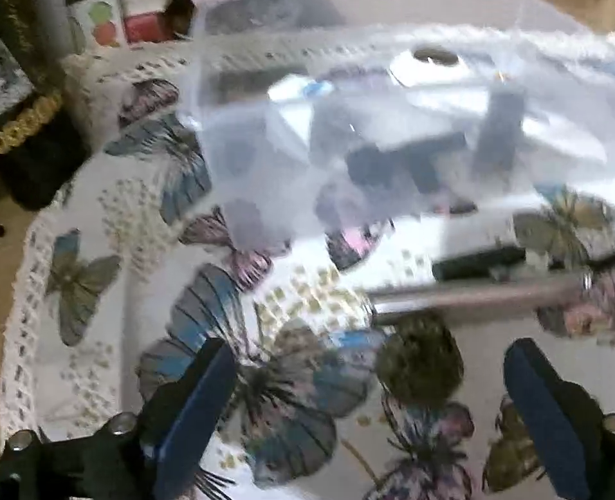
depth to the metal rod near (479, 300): 0.145 metres.
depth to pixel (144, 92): 0.248 metres.
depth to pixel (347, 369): 0.142 metres.
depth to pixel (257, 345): 0.149 metres.
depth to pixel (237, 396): 0.137 metres.
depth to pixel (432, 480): 0.112 metres.
